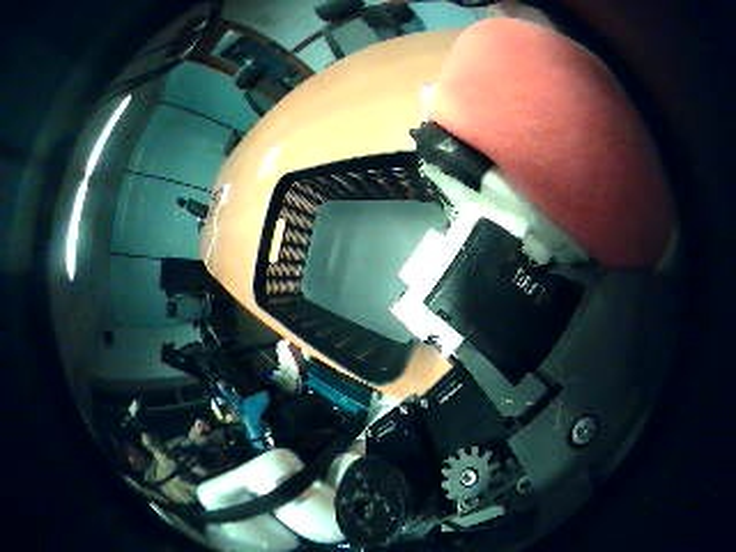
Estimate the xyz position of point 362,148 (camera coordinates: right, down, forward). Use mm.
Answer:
(-8, -323, 394)

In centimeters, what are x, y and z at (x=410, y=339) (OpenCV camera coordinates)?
(8.3, 12.6, 29.7)

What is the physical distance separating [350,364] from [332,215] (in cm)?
34.3

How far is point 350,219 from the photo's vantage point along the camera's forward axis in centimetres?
38.7

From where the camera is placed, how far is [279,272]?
0.406 meters

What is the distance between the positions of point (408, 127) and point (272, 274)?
0.488 m

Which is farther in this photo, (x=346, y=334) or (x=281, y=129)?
(x=281, y=129)

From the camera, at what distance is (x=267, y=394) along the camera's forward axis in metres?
0.492

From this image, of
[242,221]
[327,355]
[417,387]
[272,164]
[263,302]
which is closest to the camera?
[327,355]

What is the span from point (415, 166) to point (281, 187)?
11.82 inches

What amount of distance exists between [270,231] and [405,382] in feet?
1.445

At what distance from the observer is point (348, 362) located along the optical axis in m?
0.221

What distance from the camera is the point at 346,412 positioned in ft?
1.328

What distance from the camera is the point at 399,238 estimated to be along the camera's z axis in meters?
0.323

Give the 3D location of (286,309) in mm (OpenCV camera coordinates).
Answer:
(-173, 85, 353)

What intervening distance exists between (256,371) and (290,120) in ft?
9.714

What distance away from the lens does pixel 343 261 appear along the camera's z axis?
1.280ft

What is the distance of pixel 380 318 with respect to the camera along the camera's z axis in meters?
0.334

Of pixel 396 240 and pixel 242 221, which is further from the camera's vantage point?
pixel 242 221

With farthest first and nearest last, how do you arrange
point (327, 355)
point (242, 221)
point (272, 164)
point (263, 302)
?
point (242, 221) → point (272, 164) → point (263, 302) → point (327, 355)

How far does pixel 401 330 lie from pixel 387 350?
0.179ft

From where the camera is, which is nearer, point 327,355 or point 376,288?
point 327,355

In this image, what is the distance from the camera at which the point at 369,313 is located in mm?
348
